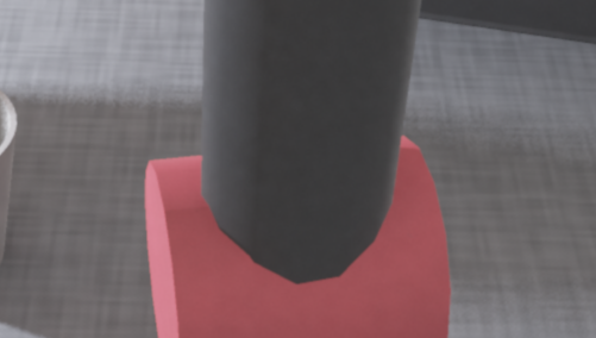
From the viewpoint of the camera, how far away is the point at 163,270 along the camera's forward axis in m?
0.524

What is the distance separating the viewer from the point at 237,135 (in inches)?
18.31

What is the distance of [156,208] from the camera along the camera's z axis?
52.7 cm

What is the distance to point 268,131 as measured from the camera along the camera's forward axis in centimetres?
45.6

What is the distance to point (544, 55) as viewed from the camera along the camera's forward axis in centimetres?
92.3

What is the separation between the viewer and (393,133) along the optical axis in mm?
477

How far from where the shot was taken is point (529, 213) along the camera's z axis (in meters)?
0.806
